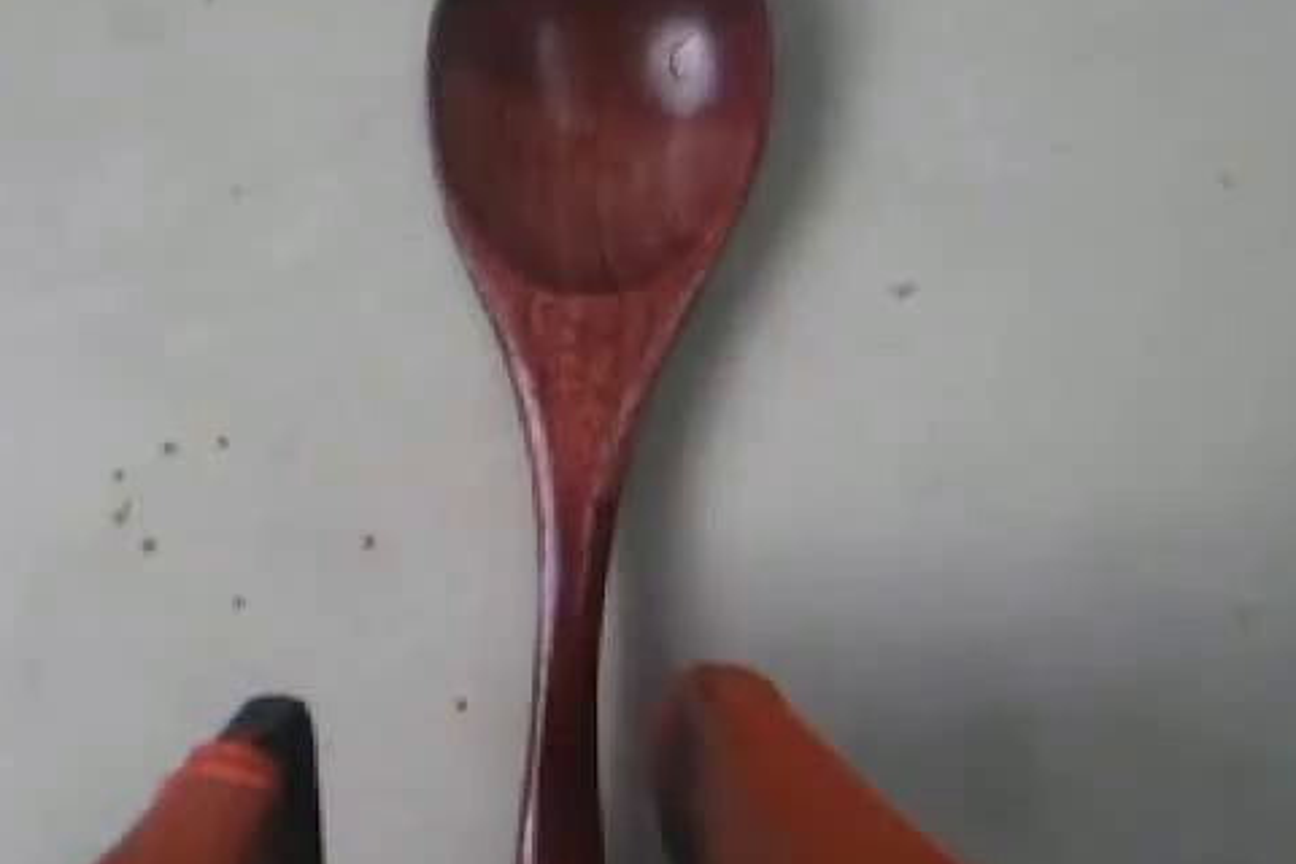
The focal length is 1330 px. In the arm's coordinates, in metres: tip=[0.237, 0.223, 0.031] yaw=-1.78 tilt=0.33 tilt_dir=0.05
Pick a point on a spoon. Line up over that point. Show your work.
Spoon: pixel (600, 28)
Where the gripper would land: (517, 723)
Offset right in the picture ≈ 0.007 m
Offset up in the picture ≈ 0.078 m
Picture right, in the arm's axes = (cos(yaw), sin(yaw)) = (cos(-1.78), sin(-1.78)) = (-0.208, -0.978)
Picture up, in the arm's axes = (-sin(yaw), cos(yaw)) = (0.978, -0.208)
Move = offset right × picture right + offset up × picture up = 0.007 × (-0.208, -0.978) + 0.078 × (0.978, -0.208) = (0.075, -0.023) m
New position = tip + move = (0.237, 0.223) + (0.075, -0.023) = (0.312, 0.200) m
Distance to move = √(0.075² + (-0.023)²) = 0.078 m
Lined up already (within 0.02 m)? 0.078 ≥ 0.02, so no
